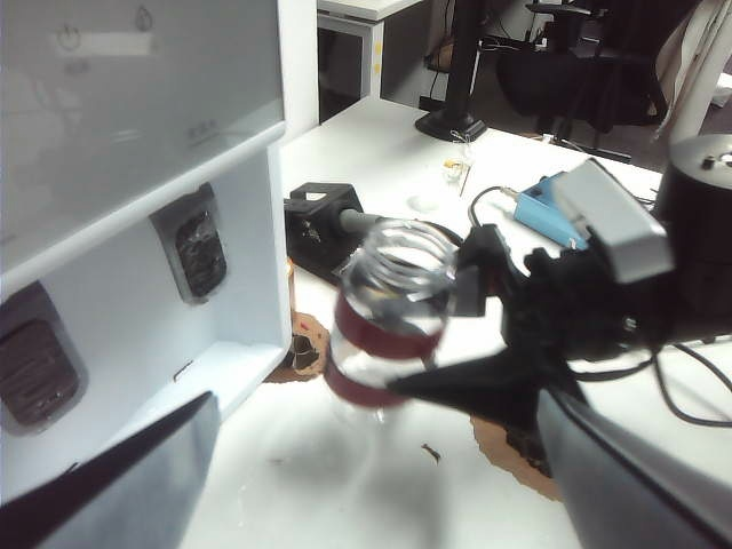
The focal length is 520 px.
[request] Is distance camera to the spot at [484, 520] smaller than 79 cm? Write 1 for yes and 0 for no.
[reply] 1
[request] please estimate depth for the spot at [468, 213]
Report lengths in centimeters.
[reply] Somewhere near 63.1 cm.
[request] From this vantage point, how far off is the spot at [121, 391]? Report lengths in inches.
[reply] The depth is 14.1 in.
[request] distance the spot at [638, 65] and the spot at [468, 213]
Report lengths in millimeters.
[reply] Looks like 1310 mm.
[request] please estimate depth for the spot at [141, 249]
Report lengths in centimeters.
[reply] Approximately 31.1 cm.
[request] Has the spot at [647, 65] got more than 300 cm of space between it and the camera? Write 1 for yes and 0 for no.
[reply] 0
